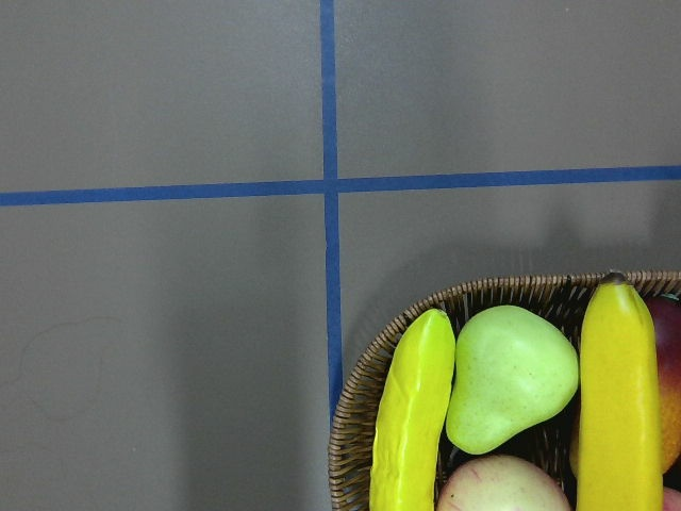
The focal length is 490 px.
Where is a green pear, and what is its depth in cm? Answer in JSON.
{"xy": [516, 378], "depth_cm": 26.5}
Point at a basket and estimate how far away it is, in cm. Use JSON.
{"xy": [557, 297], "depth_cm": 31.4}
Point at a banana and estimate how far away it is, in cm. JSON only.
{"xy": [620, 431], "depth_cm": 24.9}
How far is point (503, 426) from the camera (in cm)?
27.6
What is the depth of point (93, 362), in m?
0.357
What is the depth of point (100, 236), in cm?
36.2
